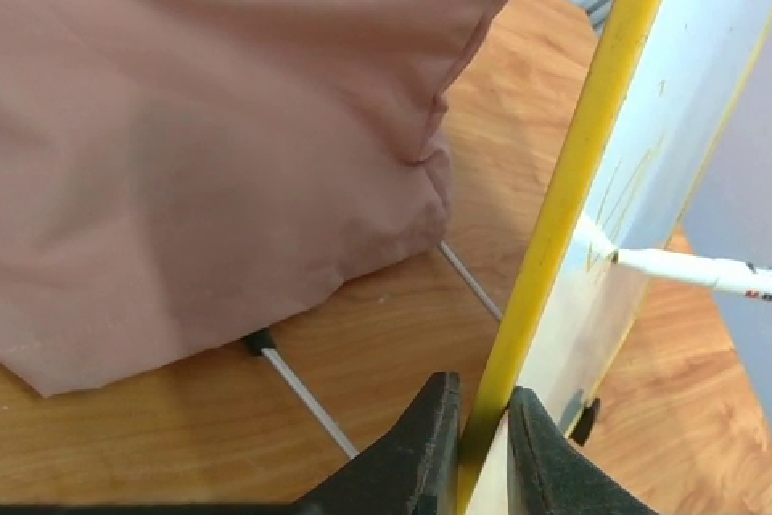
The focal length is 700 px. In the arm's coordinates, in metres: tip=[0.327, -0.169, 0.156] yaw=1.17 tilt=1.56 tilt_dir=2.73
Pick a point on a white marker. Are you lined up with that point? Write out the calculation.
White marker: pixel (771, 284)
Going straight down, the gripper lands at: (483, 397)
Offset right in the picture ≈ 0.070 m
Offset up in the picture ≈ 0.051 m
Picture right, in the arm's axes = (cos(yaw), sin(yaw)) = (cos(1.17), sin(1.17)) = (0.390, 0.921)
Picture up, in the arm's axes = (-sin(yaw), cos(yaw)) = (-0.921, 0.390)
Move = offset right × picture right + offset up × picture up = 0.070 × (0.390, 0.921) + 0.051 × (-0.921, 0.390) = (-0.020, 0.084) m
Goal = tip + move = (0.327, -0.169) + (-0.020, 0.084) = (0.307, -0.085) m
Length of the move = √((-0.020)² + 0.084²) = 0.086 m
Lined up (within 0.02 m)? 0.086 ≥ 0.02, so no
